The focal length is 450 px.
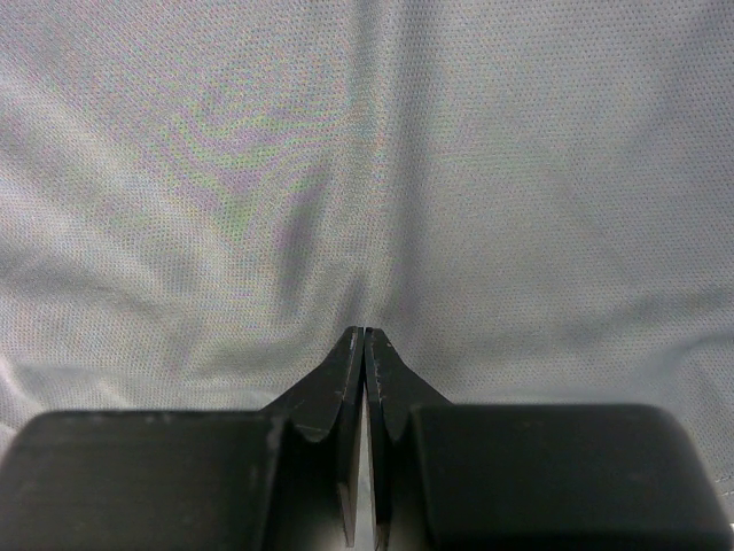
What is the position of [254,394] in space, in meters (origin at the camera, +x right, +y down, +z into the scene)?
(-0.043, 0.048, 0.180)

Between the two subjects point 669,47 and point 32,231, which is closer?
point 669,47

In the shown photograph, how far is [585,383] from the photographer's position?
0.17 metres

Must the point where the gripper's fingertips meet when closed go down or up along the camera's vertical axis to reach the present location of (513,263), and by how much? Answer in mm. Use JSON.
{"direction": "up", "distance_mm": 24}

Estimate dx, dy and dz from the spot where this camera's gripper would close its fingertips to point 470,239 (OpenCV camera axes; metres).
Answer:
(0.036, -0.032, 0.003)

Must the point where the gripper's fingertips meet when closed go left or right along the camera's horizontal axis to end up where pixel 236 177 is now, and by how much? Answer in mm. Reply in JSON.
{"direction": "left", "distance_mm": 41}

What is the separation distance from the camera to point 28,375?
0.18 metres

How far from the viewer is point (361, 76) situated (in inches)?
5.22

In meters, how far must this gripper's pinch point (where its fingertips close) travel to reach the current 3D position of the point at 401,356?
0.03

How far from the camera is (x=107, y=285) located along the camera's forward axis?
0.17 m

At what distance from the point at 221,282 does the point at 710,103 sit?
0.543 ft

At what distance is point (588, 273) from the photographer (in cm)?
15.5

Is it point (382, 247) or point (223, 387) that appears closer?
point (382, 247)

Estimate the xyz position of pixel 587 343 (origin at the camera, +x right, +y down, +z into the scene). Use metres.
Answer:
(0.083, 0.026, 0.167)

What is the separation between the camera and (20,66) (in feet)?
0.45

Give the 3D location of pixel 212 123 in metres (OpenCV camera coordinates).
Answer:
(-0.047, -0.047, 0.140)

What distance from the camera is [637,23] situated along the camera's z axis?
0.12 m

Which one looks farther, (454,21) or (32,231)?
(32,231)

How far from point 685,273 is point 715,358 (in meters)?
0.04

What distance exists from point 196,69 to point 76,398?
0.14 m

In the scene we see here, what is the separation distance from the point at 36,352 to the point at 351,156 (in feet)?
0.49

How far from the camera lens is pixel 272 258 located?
15.7cm

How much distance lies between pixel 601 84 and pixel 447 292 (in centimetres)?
7.9

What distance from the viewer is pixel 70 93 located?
13.8 centimetres

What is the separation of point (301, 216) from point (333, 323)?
0.136ft
